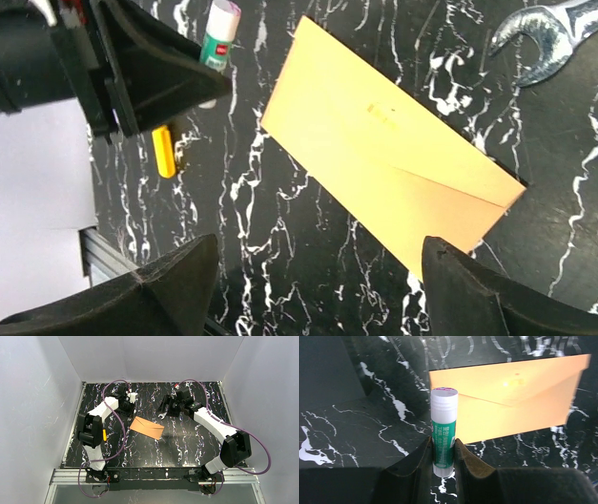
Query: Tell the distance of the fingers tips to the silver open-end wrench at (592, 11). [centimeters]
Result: 19.8 cm
